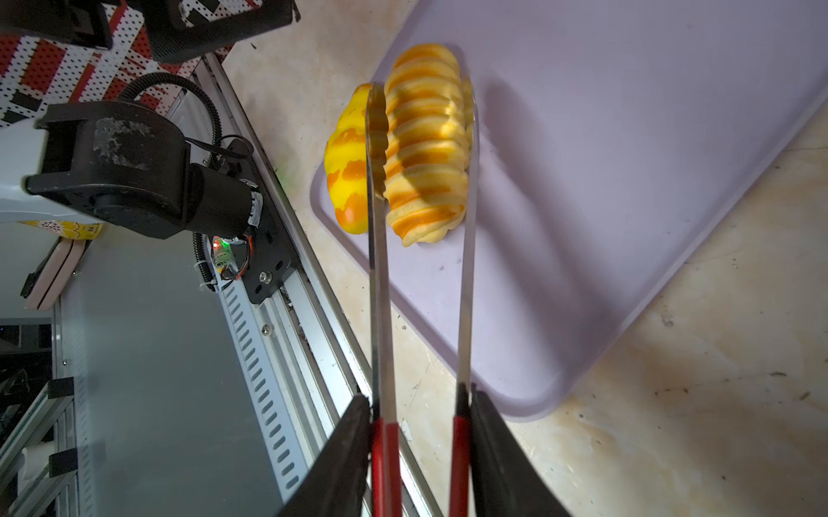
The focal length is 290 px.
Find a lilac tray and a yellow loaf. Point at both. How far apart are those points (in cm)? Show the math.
Lilac tray: at (642, 103), depth ≈ 17.8 cm
Yellow loaf: at (427, 92), depth ≈ 20.6 cm
Gap across the image ≈ 13.3 cm
Depth gap = 20.6 - 17.8 = 2.8 cm
Straight-line distance = sqrt(gap across the image^2 + depth gap^2) = sqrt(13.3^2 + 2.8^2) = 13.6 cm
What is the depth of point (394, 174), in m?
0.207
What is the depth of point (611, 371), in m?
0.167
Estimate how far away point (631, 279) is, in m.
0.167
